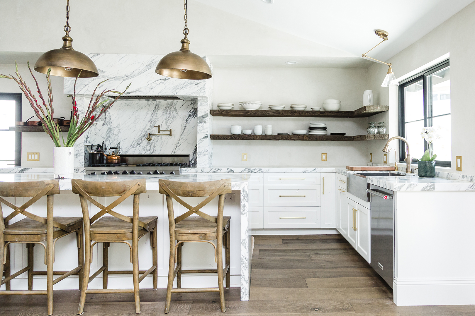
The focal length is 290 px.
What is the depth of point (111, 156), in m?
3.923
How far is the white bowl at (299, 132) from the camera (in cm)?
396.3
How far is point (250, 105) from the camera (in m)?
3.961
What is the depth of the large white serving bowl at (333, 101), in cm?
398.2
